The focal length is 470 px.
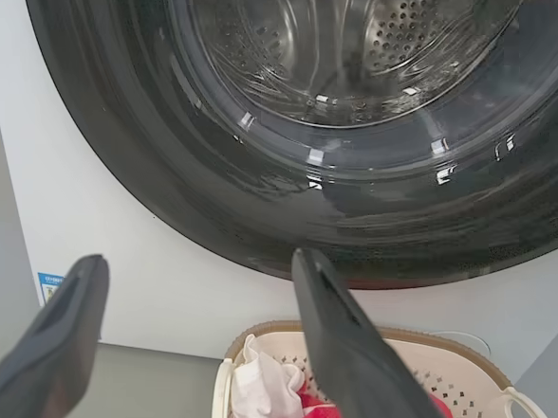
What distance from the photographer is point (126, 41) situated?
308mm

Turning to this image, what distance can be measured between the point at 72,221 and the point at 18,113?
0.399 ft

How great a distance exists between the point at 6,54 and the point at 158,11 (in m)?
0.13

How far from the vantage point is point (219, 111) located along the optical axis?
367mm

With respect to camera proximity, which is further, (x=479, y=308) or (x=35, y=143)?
(x=479, y=308)

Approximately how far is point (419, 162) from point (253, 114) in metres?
0.14

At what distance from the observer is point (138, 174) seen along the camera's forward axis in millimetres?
357

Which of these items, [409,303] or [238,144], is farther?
[409,303]

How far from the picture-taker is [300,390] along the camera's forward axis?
0.50 metres

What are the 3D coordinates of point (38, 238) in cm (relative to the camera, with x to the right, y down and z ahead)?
(-24.7, 3.2, 45.0)

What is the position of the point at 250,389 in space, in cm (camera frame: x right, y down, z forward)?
(-2.7, 16.4, 42.8)

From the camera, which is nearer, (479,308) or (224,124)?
(224,124)

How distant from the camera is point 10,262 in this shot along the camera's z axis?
2.078 feet

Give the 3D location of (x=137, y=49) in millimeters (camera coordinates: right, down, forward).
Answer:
(-101, -114, 314)

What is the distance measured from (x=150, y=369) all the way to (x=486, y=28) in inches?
19.65

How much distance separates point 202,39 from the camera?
344mm

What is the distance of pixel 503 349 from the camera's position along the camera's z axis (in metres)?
0.55

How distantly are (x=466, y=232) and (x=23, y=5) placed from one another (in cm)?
37.7

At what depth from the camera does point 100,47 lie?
30.2cm

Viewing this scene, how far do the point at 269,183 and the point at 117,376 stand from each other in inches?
13.19

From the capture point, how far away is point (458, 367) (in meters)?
0.50
